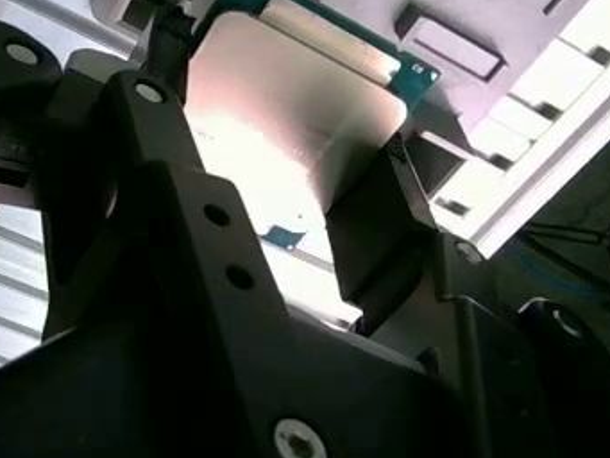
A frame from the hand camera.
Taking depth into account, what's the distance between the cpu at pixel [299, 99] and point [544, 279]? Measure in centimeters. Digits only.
153.8

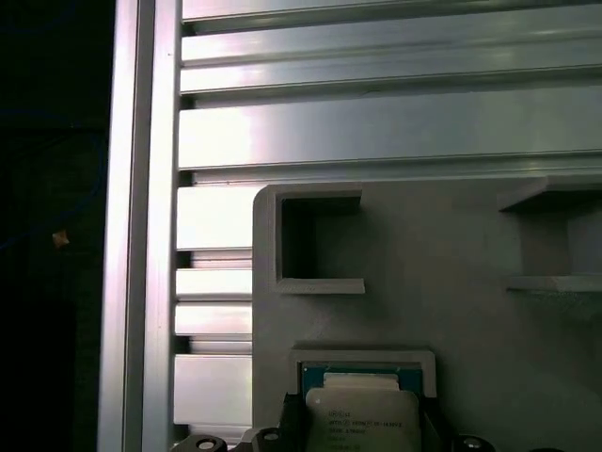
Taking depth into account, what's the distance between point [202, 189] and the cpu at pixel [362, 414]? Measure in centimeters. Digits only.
11.7

